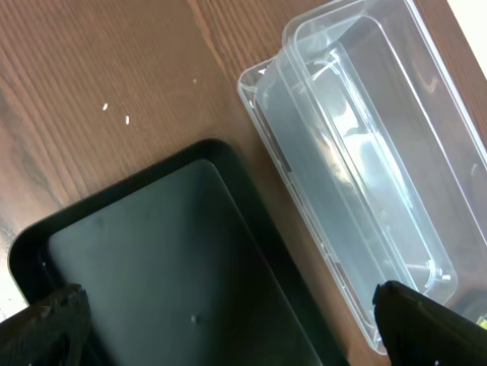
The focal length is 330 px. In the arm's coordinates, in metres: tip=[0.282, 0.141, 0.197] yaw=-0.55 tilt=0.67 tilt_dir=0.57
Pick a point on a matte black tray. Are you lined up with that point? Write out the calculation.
Matte black tray: at (167, 244)
Where the gripper would land if lowered vertically: (150, 251)
Error right in the picture ≈ 0.015 m
Error up in the picture ≈ 0.006 m
Picture right, in the arm's axes = (cos(yaw), sin(yaw)) = (cos(-0.55), sin(-0.55)) = (0.853, -0.523)
Picture up, in the arm's axes = (-sin(yaw), cos(yaw)) = (0.523, 0.853)
Move = error right × picture right + error up × picture up = 0.015 × (0.853, -0.523) + 0.006 × (0.523, 0.853) = (0.016, -0.003) m
Target = tip + move = (0.282, 0.141) + (0.016, -0.003) = (0.298, 0.138) m
Distance to move = √(0.016² + (-0.003)²) = 0.016 m
Lined up (within 0.02 m)? 0.016 < 0.02, so yes
